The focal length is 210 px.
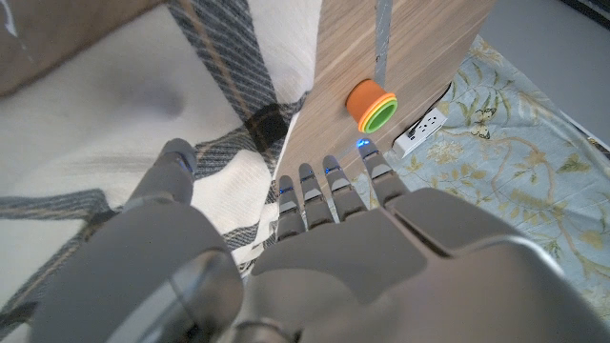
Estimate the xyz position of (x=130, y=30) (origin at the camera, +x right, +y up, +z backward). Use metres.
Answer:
(-0.087, 0.069, -0.109)

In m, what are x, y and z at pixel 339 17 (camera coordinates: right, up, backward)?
(0.033, 0.124, -0.179)

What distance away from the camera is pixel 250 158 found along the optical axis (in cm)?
24.3

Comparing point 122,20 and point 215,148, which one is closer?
point 122,20

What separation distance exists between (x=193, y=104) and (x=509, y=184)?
764 mm

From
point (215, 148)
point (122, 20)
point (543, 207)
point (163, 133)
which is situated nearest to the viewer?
point (122, 20)

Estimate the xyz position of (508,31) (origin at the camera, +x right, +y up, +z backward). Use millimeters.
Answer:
(638, 408, -651)

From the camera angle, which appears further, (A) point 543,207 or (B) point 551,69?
(B) point 551,69

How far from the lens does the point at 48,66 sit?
0.336 ft

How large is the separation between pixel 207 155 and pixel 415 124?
1.942ft

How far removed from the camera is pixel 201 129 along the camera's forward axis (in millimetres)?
177

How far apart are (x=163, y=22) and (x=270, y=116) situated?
0.109 meters

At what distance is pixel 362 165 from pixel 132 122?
566 millimetres

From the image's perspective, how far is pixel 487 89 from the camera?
1.942 feet

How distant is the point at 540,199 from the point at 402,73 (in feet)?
1.764

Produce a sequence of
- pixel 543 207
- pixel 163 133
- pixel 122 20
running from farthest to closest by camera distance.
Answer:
pixel 543 207, pixel 163 133, pixel 122 20

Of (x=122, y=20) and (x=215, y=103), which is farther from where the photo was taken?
(x=215, y=103)

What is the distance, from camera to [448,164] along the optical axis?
2.061 feet

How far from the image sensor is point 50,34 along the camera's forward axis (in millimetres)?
95

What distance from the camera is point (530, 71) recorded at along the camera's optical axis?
601mm

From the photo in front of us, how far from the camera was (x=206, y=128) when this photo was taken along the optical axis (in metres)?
0.179

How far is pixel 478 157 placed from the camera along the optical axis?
605 millimetres

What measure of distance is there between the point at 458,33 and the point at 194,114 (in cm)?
41.4
